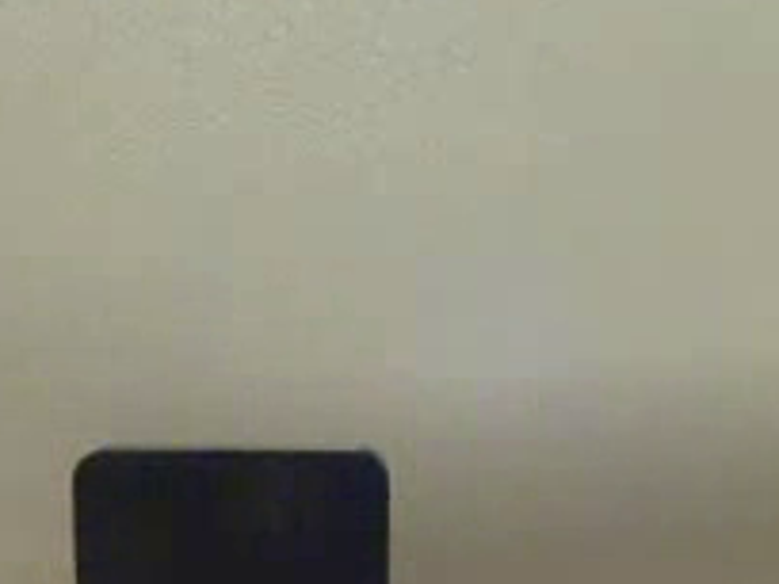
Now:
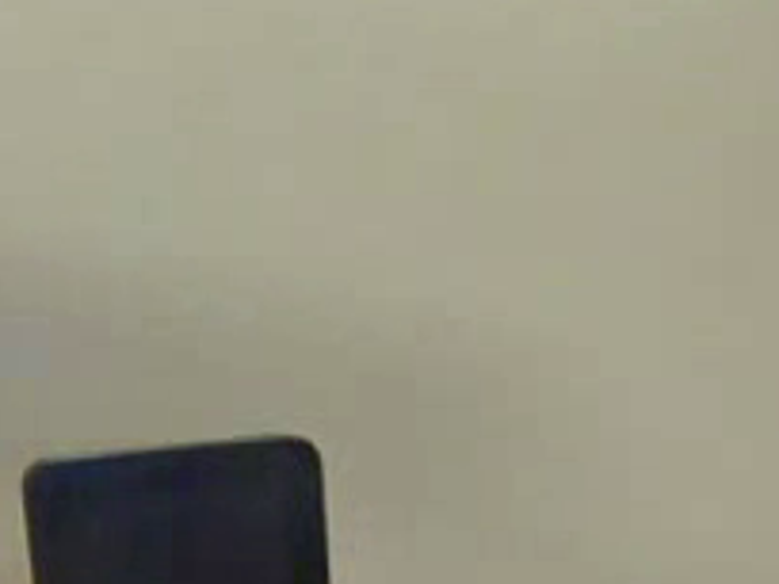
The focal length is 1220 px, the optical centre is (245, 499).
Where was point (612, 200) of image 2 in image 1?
out of view
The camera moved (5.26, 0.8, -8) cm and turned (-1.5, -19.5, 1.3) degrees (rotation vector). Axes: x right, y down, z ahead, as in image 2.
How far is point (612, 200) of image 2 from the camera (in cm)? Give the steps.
In image 1: out of view, so can't triangulate
Depth by eye ~ 17.1 cm
